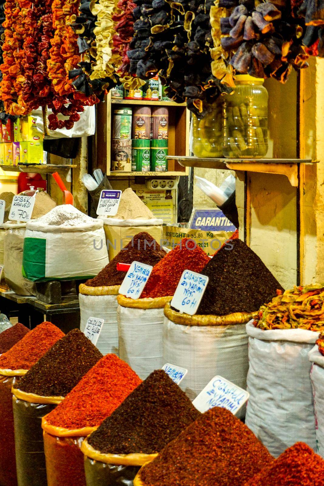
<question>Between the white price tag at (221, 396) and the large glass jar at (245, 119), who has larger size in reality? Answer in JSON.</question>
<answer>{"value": "large glass jar"}</answer>
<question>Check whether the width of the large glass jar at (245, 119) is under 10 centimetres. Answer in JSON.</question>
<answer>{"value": false}</answer>
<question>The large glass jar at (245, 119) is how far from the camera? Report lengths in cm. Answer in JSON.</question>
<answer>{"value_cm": 404}</answer>
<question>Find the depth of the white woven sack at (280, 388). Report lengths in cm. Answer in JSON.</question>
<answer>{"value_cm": 326}</answer>
